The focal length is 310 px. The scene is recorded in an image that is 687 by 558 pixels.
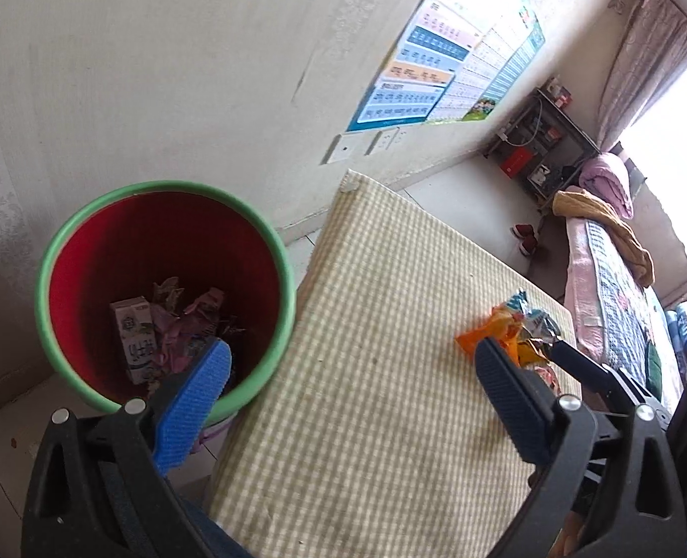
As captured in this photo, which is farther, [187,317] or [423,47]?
[423,47]

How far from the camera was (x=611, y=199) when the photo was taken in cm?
145.6

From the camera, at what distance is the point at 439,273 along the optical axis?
425 mm

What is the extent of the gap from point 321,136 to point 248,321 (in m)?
0.415

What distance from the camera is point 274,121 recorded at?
1.491ft

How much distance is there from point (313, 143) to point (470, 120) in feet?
3.356

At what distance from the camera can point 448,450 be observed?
0.286m

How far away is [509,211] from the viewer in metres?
1.777

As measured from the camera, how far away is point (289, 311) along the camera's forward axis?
26.3cm

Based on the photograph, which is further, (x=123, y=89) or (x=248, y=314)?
(x=248, y=314)

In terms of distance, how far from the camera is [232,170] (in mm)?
483

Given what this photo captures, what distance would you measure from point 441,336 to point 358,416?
155 mm

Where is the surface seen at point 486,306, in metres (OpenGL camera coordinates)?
(0.218, -0.044, -0.435)

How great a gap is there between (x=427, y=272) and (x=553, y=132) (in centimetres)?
245.8

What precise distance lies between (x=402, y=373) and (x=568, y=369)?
0.176m

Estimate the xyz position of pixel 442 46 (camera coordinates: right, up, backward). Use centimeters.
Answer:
(23.4, 54.6, -55.3)

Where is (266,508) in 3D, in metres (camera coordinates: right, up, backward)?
(-0.063, -0.188, -0.195)

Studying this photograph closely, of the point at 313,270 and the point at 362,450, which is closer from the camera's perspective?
the point at 362,450

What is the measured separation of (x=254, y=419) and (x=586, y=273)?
102.4 cm

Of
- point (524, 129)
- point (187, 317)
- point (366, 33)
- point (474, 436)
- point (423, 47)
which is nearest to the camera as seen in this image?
point (474, 436)

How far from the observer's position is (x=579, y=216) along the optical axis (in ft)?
3.939

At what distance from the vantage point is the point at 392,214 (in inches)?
17.67

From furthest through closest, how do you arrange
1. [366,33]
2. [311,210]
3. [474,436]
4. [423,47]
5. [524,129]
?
[524,129], [311,210], [423,47], [366,33], [474,436]
